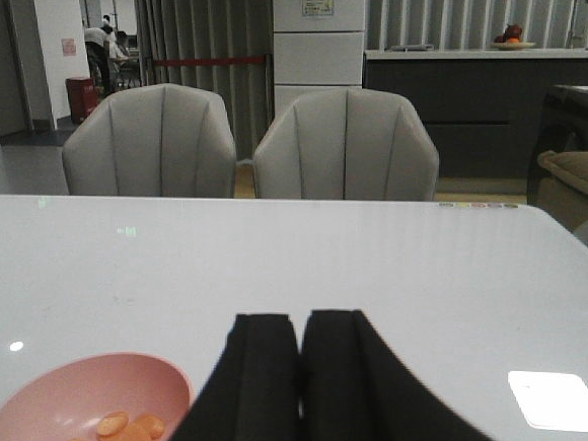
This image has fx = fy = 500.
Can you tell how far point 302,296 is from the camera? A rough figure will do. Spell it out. sixty-one centimetres
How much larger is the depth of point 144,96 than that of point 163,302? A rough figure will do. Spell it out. eighty-three centimetres
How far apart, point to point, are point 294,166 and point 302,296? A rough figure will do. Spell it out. seventy-seven centimetres
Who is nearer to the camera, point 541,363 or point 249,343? point 249,343
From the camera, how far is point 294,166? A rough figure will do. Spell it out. one hundred thirty-four centimetres
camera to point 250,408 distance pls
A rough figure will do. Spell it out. eight centimetres
